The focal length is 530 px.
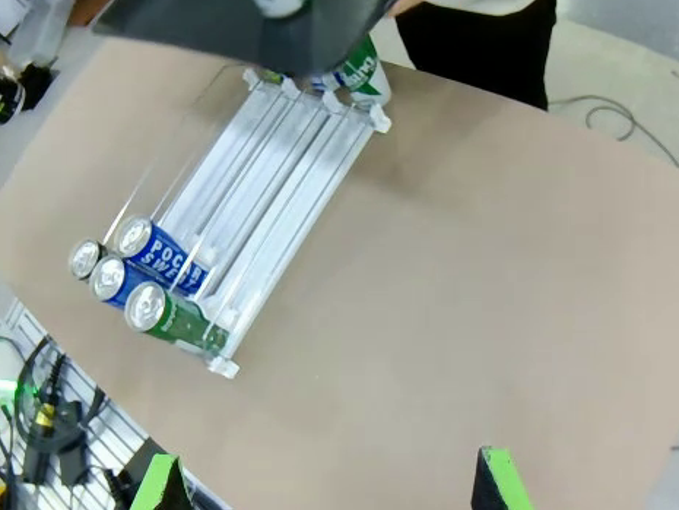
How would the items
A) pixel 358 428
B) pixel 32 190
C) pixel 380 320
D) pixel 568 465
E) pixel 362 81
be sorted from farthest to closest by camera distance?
1. pixel 32 190
2. pixel 362 81
3. pixel 380 320
4. pixel 358 428
5. pixel 568 465

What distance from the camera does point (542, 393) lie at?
19.50 inches

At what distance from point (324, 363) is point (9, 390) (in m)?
0.70

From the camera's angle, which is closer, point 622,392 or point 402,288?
point 622,392

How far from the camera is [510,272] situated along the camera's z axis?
55.3 cm

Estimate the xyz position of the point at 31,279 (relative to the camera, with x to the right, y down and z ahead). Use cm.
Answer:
(-52.9, 3.4, 80.9)

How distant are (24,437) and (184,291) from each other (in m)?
0.53

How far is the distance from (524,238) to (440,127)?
7.20 inches

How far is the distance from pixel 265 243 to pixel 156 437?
282 millimetres

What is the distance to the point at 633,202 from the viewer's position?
536 millimetres

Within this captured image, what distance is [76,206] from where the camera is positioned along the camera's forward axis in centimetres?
83.1

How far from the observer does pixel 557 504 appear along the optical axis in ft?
1.47

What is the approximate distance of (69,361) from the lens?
89.5 centimetres

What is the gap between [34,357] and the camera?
0.91 m

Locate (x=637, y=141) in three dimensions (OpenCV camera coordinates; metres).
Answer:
(0.942, -0.377, 1.485)

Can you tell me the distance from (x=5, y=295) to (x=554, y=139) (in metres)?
2.42

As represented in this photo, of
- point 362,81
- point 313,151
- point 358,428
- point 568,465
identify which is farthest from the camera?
point 313,151

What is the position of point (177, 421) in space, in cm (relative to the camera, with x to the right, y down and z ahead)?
(-20.2, 20.4, 61.5)

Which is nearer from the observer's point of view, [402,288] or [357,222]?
[402,288]

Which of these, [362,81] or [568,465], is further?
[362,81]

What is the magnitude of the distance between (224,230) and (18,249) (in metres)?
0.47

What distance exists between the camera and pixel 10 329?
38.61 inches

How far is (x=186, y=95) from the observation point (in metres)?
0.83
